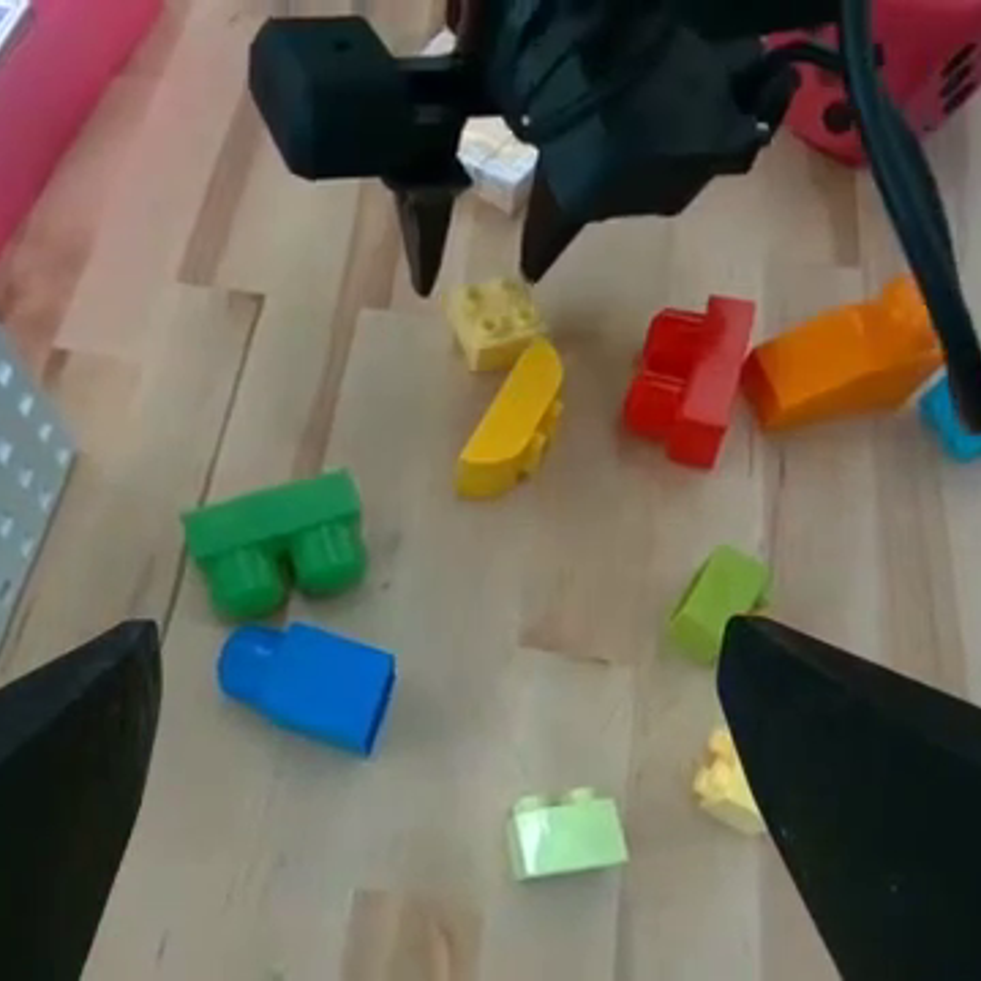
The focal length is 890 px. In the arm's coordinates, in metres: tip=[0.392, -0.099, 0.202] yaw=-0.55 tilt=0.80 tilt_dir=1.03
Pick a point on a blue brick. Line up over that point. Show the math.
Blue brick: at (314, 679)
Going straight down, the gripper lands at: (406, 825)
Offset right in the picture ≈ -0.030 m
Offset up in the picture ≈ 0.043 m
Picture right, in the arm's axes = (cos(yaw), sin(yaw)) = (cos(-0.55), sin(-0.55)) = (0.853, -0.523)
Picture up, in the arm's axes = (-sin(yaw), cos(yaw)) = (0.523, 0.853)
Move = offset right × picture right + offset up × picture up = -0.030 × (0.853, -0.523) + 0.043 × (0.523, 0.853) = (-0.003, 0.052) m
Target = tip + move = (0.392, -0.099) + (-0.003, 0.052) = (0.389, -0.047) m
Length of the move = √((-0.003)² + 0.052²) = 0.052 m
Already lined up (within 0.02 m)? 0.052 ≥ 0.02, so no
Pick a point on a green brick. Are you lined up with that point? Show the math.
Green brick: at (271, 540)
Going straight down, the gripper lands at: (406, 825)
Offset right in the picture ≈ -0.047 m
Offset up in the picture ≈ 0.094 m
Picture right, in the arm's axes = (cos(yaw), sin(yaw)) = (cos(-0.55), sin(-0.55)) = (0.853, -0.523)
Picture up, in the arm's axes = (-sin(yaw), cos(yaw)) = (0.523, 0.853)
Move = offset right × picture right + offset up × picture up = -0.047 × (0.853, -0.523) + 0.094 × (0.523, 0.853) = (0.009, 0.105) m
Target = tip + move = (0.392, -0.099) + (0.009, 0.105) = (0.401, 0.006) m
Length of the move = √(0.009² + 0.105²) = 0.105 m
Lined up (within 0.02 m)? 0.105 ≥ 0.02, so no
